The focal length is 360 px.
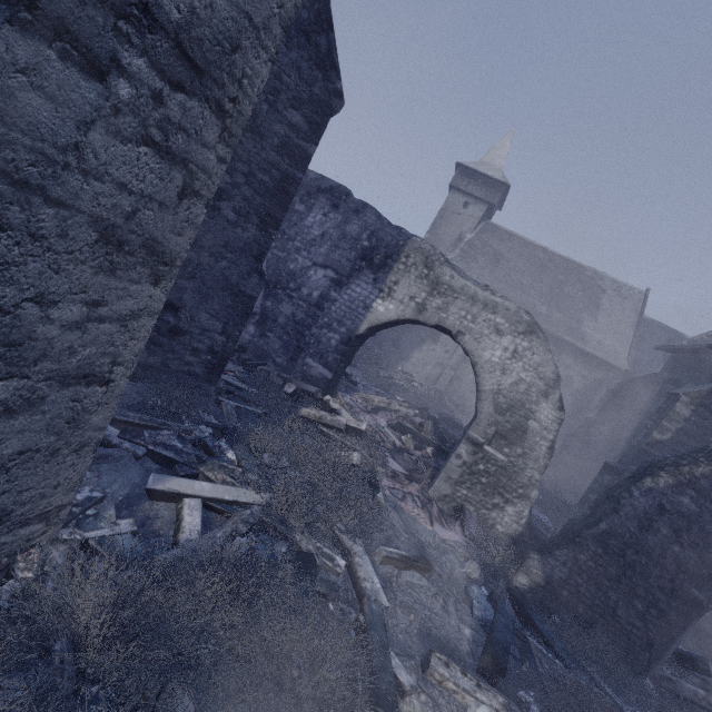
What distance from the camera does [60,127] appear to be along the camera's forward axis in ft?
4.41

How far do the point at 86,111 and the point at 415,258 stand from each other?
20.4 feet

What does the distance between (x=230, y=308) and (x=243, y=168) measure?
77.7 inches

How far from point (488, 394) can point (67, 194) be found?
6304 millimetres

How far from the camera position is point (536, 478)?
6.14 m

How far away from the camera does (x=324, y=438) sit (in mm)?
5992

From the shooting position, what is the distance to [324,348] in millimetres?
7645

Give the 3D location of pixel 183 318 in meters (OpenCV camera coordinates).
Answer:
(-2.53, -0.55, 5.21)

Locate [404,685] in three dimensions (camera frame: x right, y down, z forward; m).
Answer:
(0.39, 2.65, 2.87)

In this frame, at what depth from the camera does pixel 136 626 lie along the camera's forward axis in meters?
2.09

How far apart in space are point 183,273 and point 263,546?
3.69 meters

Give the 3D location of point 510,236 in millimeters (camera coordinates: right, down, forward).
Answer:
(11821, -9175, 27312)

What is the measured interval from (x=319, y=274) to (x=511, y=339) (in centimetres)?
412

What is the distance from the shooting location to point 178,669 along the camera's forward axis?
205cm

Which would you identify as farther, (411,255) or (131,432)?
(411,255)

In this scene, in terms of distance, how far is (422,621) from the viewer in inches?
151

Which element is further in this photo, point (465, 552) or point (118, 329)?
point (465, 552)

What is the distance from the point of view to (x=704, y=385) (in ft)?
35.3

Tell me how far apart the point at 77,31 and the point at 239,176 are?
3894 mm

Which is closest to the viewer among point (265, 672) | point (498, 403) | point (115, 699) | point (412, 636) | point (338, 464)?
point (115, 699)

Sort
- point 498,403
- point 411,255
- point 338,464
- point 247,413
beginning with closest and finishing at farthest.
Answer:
point 338,464 → point 247,413 → point 498,403 → point 411,255

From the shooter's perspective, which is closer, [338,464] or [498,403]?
[338,464]

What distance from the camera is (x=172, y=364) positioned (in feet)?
17.7
